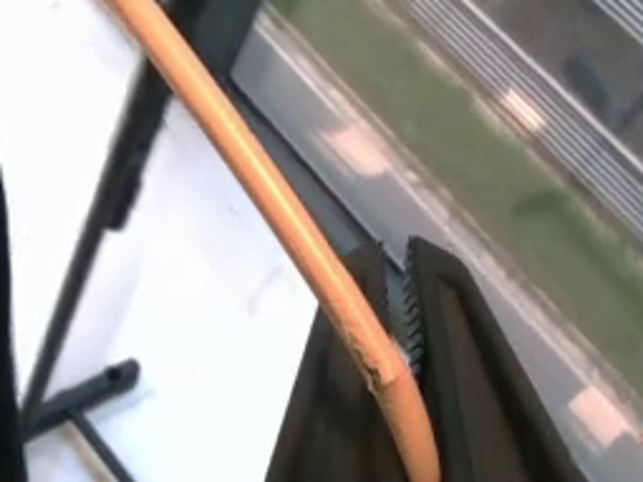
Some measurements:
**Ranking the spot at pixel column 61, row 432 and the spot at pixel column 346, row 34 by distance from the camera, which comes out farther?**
The spot at pixel column 346, row 34

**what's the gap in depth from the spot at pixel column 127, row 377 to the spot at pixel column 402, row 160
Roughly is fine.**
0.3 m

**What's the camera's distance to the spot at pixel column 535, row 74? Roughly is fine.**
1.4 m

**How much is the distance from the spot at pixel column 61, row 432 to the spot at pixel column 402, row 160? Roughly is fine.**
0.8 m

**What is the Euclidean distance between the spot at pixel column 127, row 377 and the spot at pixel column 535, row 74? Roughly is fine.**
0.9 m

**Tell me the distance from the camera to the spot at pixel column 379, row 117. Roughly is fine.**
1.6 m

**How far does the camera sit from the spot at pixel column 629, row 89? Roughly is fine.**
1.3 m

